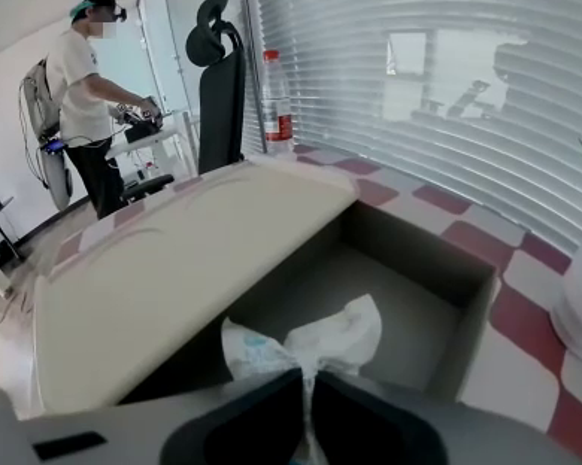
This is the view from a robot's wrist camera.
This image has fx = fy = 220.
Estimate the camera's range to the open dark box at pixel <439, 276>.
16.2 cm.
Pixel <318, 176> — depth?
21.3 cm.
Tell me the distance from the viewpoint to pixel <494, 182>.
26.9 cm.
